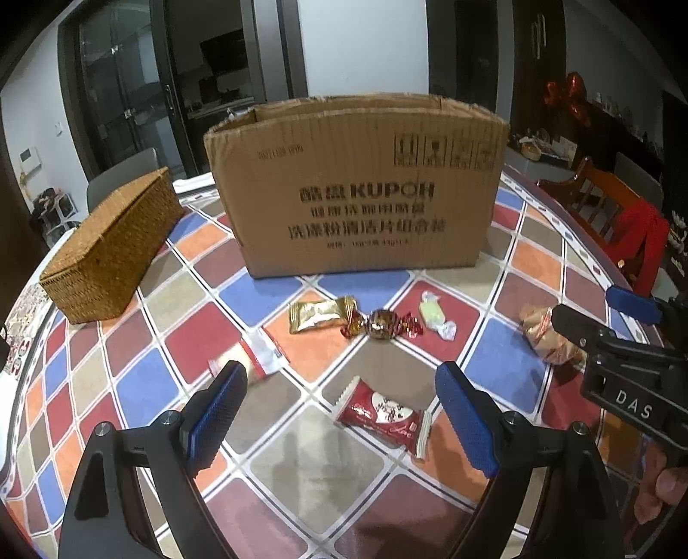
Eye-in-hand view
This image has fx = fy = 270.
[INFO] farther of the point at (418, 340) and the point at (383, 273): the point at (383, 273)
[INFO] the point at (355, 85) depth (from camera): 972 mm
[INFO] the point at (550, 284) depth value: 227 mm
